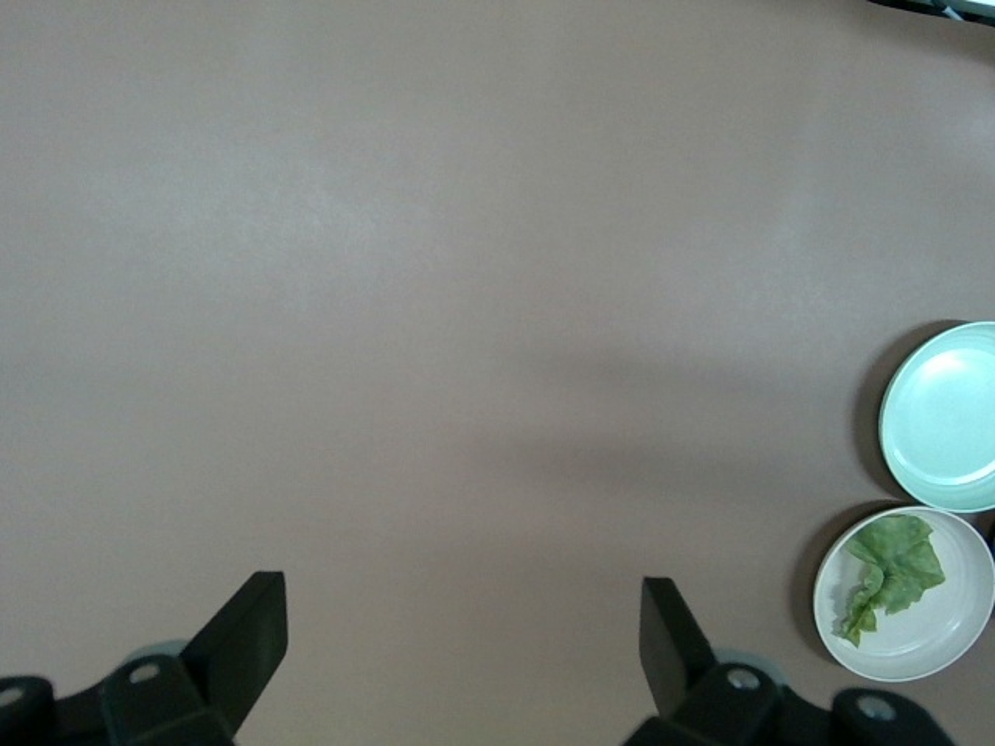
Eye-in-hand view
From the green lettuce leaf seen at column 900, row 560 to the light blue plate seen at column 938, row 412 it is 16.2 centimetres.
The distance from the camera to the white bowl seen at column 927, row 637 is 65.4 centimetres.
